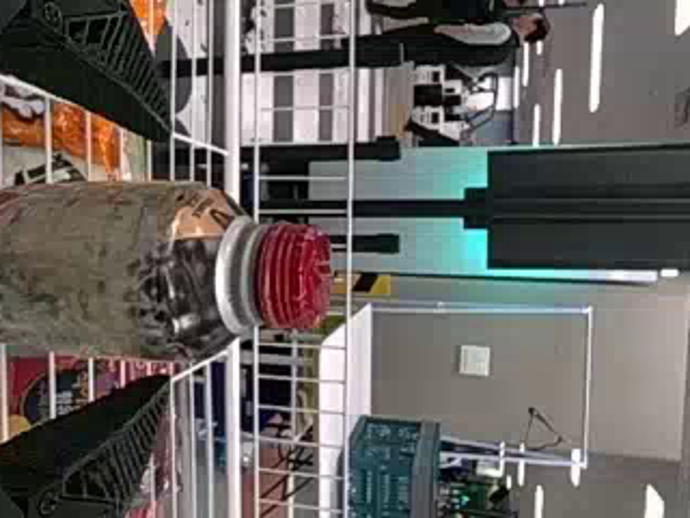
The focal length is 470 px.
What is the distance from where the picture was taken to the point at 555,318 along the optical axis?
1.875 metres

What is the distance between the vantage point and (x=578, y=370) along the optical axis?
1.851 m

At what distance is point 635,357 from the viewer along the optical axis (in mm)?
1844

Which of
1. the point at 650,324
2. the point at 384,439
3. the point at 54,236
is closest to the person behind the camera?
the point at 54,236

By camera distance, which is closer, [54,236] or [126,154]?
[54,236]

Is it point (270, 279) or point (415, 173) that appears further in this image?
point (415, 173)

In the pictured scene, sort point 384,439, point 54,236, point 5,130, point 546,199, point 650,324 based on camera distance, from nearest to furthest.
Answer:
point 54,236, point 5,130, point 546,199, point 384,439, point 650,324

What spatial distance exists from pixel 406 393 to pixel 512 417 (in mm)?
453

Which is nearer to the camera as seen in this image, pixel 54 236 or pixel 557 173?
pixel 54 236

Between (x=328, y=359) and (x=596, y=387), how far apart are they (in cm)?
135.5

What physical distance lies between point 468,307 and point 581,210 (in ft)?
2.376

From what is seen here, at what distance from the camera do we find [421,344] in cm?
204.2

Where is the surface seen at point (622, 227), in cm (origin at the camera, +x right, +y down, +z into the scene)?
(72.1, -8.1, 119.0)

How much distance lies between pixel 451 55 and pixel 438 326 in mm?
2533

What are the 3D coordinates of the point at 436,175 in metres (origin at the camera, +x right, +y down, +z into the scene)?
(0.408, -0.369, 2.066)

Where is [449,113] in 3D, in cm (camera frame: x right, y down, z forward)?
(190.6, -264.8, 842.9)

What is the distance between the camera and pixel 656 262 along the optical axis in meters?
1.201

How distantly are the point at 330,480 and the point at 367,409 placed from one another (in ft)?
1.484

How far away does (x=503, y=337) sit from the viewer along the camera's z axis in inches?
76.39

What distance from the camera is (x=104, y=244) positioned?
0.143 m

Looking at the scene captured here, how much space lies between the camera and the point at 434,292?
2.034m

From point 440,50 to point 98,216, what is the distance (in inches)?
153.45

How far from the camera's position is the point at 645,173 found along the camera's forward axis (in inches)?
46.36
